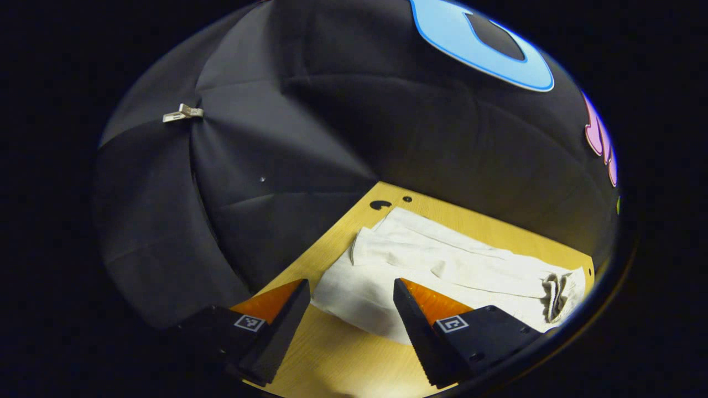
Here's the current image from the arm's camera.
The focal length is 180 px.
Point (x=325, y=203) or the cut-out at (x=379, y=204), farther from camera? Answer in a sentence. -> Point (x=325, y=203) is more distant.
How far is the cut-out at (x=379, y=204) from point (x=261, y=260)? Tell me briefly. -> Just about 17.2 inches.
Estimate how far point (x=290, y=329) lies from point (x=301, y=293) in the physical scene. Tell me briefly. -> Close to 1.5 inches.
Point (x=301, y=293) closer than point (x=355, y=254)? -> yes
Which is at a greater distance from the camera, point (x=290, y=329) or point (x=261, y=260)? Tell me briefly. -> Looks like point (x=261, y=260).
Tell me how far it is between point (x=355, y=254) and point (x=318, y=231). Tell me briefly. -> Straight line: 12.9 inches.
